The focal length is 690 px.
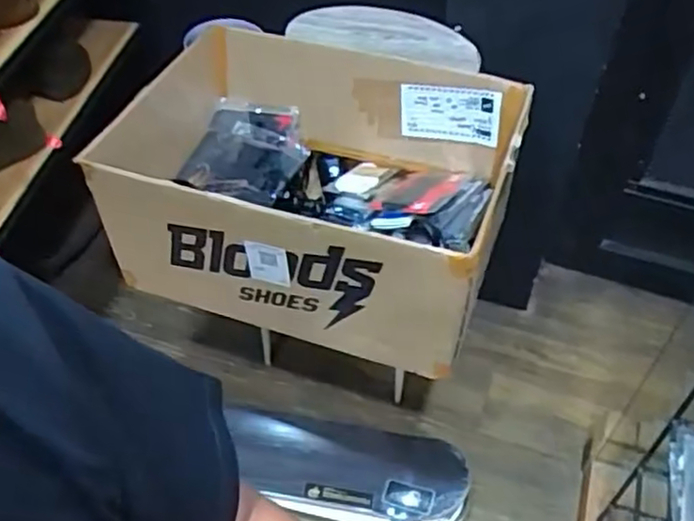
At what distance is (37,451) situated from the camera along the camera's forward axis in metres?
0.276

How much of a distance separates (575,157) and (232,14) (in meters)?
0.875

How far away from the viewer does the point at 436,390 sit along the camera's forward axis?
71.13 inches

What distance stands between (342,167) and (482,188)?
1.108ft

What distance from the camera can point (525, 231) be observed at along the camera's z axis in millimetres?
1838

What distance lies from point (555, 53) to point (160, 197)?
2.565ft

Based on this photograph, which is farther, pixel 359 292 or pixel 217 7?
pixel 217 7

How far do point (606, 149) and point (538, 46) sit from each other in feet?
1.233

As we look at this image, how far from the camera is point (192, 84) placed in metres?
1.532

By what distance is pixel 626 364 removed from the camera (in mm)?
1636

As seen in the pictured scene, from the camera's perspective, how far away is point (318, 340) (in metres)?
1.291

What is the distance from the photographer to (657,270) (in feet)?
5.842

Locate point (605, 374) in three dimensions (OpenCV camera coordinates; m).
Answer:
(0.624, 0.276, 1.657)

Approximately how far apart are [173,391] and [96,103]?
52.84 inches

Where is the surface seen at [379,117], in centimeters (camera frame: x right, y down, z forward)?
(7.1, -30.7, 148.1)

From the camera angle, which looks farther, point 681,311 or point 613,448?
point 681,311

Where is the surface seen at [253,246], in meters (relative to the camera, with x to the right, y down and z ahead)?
(-0.161, -0.023, 1.185)

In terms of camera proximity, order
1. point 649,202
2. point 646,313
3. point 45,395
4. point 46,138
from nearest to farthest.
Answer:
1. point 45,395
2. point 46,138
3. point 649,202
4. point 646,313

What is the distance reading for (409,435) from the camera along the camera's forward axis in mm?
1598

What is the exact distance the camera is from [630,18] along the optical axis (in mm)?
1239

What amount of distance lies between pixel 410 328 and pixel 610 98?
68.1cm

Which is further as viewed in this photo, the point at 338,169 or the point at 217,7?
the point at 217,7

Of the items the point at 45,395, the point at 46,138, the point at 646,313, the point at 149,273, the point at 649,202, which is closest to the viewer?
the point at 45,395
